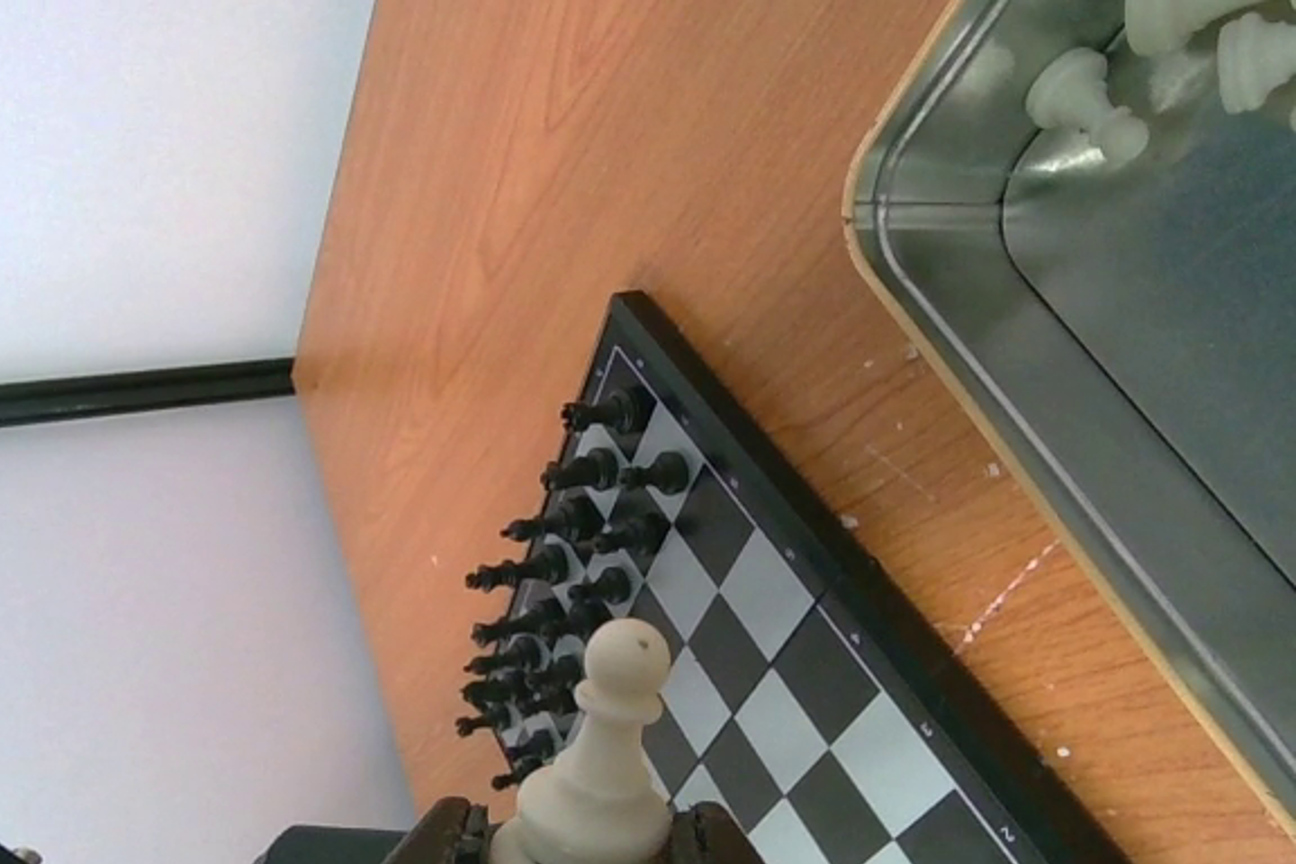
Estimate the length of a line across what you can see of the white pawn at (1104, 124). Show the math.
Actual size ~ 2.5 cm
Endpoints: (1047, 68), (1137, 157)
Size in pixels = sqrt((1137 - 1047)**2 + (157 - 68)**2) = 127 px
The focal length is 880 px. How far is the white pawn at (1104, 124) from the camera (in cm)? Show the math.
Distance from the camera = focal length * actual size / size in pixels = 880 * 2.5 / 127 = 17.3 cm
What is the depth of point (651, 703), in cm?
8.5
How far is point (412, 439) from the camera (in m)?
0.588
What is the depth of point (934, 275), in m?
0.185
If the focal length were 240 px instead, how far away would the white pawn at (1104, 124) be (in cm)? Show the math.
Distance from the camera = focal length * actual size / size in pixels = 240 * 2.5 / 127 = 4.7 cm
